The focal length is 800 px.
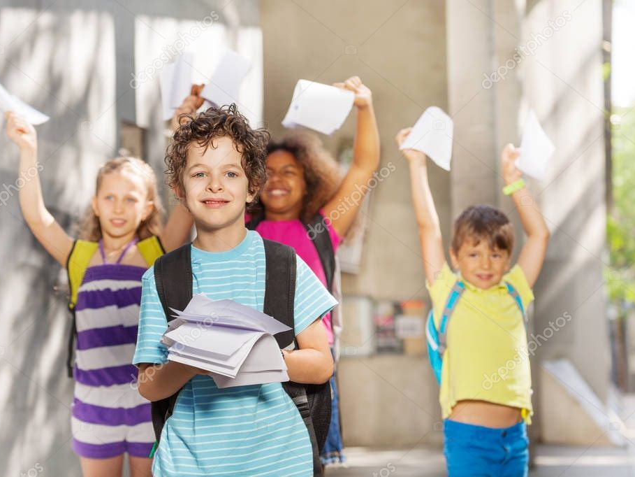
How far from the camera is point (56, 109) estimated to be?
3736mm

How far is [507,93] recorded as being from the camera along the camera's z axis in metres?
4.31

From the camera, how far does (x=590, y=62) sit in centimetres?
490

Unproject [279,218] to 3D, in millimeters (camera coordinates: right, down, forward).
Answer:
(-159, -84, 3349)

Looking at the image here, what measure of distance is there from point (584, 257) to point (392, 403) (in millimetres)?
1689

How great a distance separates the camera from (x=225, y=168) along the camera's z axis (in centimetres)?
209

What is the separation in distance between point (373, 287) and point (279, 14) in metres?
1.60

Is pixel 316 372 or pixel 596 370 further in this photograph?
pixel 596 370

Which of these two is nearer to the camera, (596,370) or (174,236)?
(174,236)

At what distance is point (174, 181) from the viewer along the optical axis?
7.22 ft

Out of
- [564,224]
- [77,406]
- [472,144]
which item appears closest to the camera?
[77,406]

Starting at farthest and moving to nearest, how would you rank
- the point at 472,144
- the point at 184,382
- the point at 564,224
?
the point at 564,224
the point at 472,144
the point at 184,382

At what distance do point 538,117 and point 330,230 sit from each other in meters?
1.96

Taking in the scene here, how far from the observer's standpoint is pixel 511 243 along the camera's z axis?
318cm

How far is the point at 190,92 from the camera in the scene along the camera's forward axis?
11.0 feet

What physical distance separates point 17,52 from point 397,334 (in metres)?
2.34

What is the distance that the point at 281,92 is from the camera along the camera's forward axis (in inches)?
174

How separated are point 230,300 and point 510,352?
1.60 metres

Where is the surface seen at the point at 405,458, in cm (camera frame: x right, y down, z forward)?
(47, 116, 423)

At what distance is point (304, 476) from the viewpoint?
6.53 ft

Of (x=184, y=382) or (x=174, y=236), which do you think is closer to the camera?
(x=184, y=382)

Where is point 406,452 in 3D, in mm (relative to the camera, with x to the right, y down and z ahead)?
(474, 1145, 4264)

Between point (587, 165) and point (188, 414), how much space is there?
3.78 m
